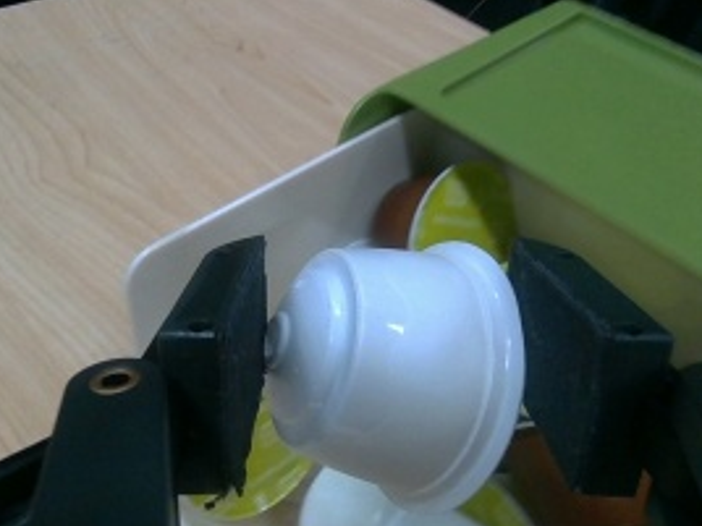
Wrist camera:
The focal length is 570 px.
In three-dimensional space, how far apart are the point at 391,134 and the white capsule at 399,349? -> about 119 millimeters
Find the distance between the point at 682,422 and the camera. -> about 66 millimeters
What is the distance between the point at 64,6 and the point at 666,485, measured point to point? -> about 500 millimeters
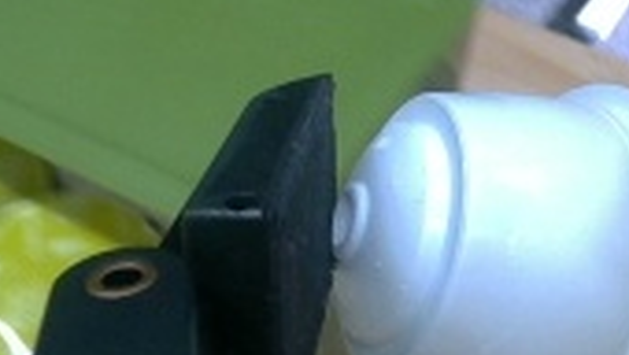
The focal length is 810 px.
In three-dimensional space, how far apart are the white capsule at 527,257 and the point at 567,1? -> about 1709 millimeters
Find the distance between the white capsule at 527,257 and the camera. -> about 75 millimeters
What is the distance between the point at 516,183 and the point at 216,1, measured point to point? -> about 162 millimeters
